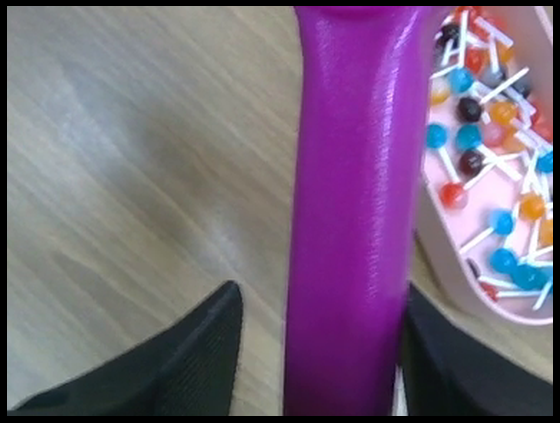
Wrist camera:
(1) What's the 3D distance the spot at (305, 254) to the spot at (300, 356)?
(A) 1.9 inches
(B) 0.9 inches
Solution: (B)
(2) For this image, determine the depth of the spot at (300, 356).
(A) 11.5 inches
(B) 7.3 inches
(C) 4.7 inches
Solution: (C)
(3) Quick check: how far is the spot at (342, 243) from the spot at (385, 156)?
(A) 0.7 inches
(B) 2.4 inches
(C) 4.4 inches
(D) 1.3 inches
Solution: (A)
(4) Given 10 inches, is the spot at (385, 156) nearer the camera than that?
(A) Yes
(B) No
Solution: (A)
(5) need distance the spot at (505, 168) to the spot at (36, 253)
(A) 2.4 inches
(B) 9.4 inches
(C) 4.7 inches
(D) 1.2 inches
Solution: (B)
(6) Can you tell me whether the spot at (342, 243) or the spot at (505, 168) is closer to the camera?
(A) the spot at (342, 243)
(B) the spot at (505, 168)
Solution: (A)
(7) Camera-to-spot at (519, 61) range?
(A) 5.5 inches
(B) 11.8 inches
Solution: (B)
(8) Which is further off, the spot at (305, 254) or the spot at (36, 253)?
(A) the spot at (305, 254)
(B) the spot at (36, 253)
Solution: (B)
